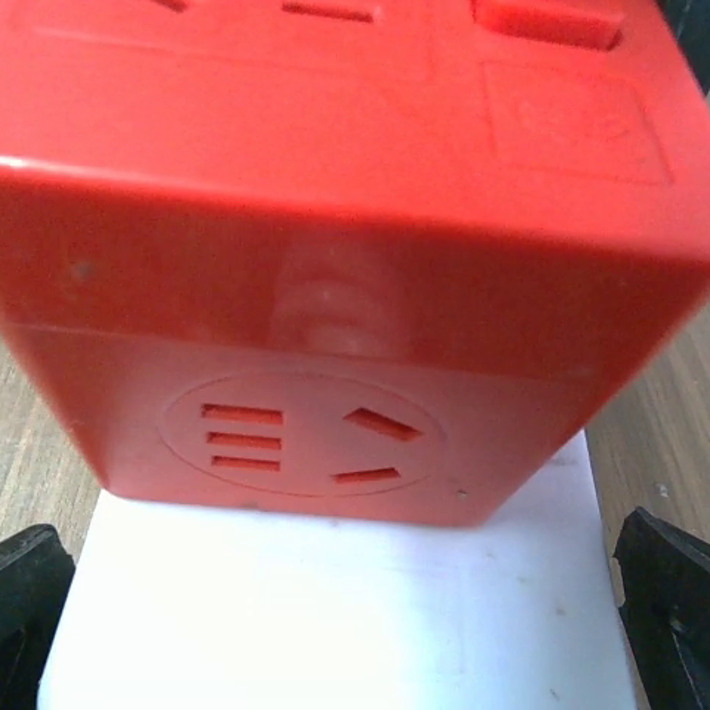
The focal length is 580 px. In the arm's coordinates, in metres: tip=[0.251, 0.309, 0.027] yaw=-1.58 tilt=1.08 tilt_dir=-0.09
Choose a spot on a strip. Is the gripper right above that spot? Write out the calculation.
Strip: pixel (342, 621)
Going straight down, the gripper lands at: (346, 556)
Gap right in the image ≈ -0.002 m
Gap up in the image ≈ -0.013 m
Image right, in the arm's axes = (cos(yaw), sin(yaw)) = (cos(-1.58), sin(-1.58)) = (-0.009, -1.000)
Image up, in the arm's axes = (-sin(yaw), cos(yaw)) = (1.000, -0.009)
Move = gap right × image right + gap up × image up = -0.002 × (-0.009, -1.000) + (-0.013) × (1.000, -0.009) = (-0.013, 0.002) m
Goal = tip + move = (0.251, 0.309) + (-0.013, 0.002) = (0.238, 0.311) m
Length of the move = √((-0.013)² + 0.002²) = 0.013 m
Lined up (within 0.02 m)? 0.013 < 0.02, so yes
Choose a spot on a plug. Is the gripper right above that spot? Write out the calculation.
Plug: pixel (312, 222)
Going straight down, the gripper lands at: (346, 556)
Gap right in the image ≈ -0.013 m
Gap up in the image ≈ 0.000 m
Image right, in the arm's axes = (cos(yaw), sin(yaw)) = (cos(-1.58), sin(-1.58)) = (-0.009, -1.000)
Image up, in the arm's axes = (-sin(yaw), cos(yaw)) = (1.000, -0.009)
Move = gap right × image right + gap up × image up = -0.013 × (-0.009, -1.000) + 0.000 × (1.000, -0.009) = (0.000, 0.013) m
Goal = tip + move = (0.251, 0.309) + (0.000, 0.013) = (0.251, 0.322) m
Length of the move = √(0.000² + 0.013²) = 0.013 m
Lined up (within 0.02 m)? 0.013 < 0.02, so yes
